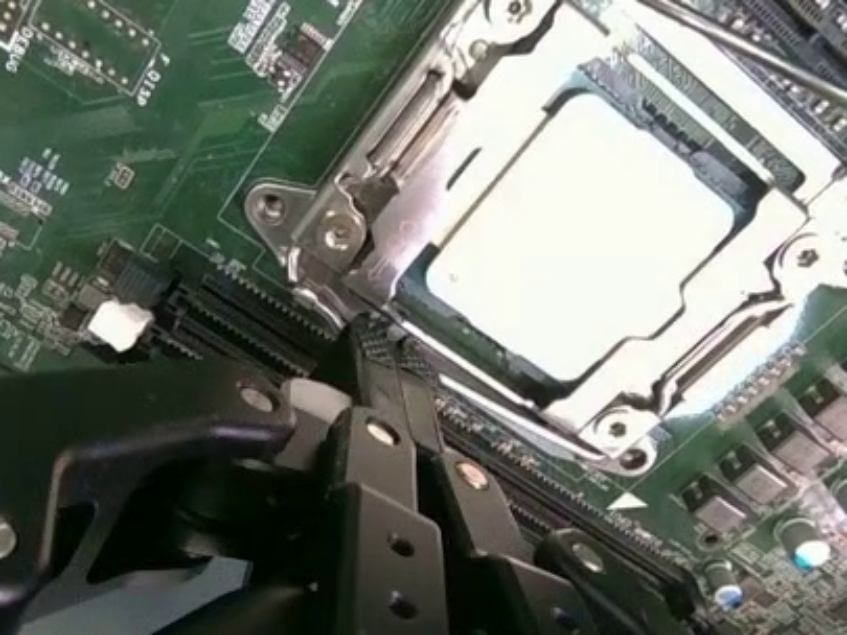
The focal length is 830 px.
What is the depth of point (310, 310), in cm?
16.4
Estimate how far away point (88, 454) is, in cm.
8.6
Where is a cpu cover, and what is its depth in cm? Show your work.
Pixel: (569, 197)
Edges: (506, 348), (664, 145)
Apparent span = sqrt((664 - 506)^2 + (348 - 145)^2) = 257 px
Real span: about 4.4 cm
Depth = focal length * real span / apparent span = 830 * 4.4 / 257 = 14.2 cm
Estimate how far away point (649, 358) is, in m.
0.158
